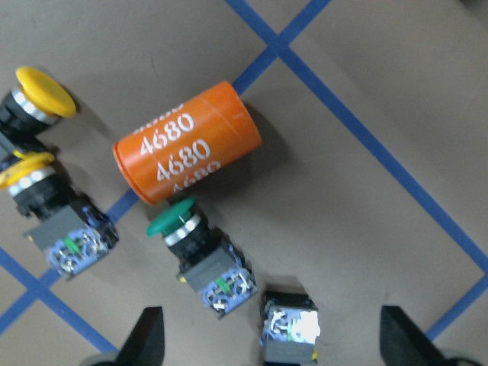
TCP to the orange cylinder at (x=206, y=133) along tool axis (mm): 49
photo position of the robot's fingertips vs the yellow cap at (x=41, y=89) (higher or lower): lower
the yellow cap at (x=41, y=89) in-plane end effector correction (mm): left 133 and up 108
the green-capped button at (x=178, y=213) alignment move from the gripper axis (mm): left 53 and up 34
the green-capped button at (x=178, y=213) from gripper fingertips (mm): 86
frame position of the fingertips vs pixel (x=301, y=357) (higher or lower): higher
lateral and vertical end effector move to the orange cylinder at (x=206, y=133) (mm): left 35 and up 82
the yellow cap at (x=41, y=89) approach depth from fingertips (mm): 58
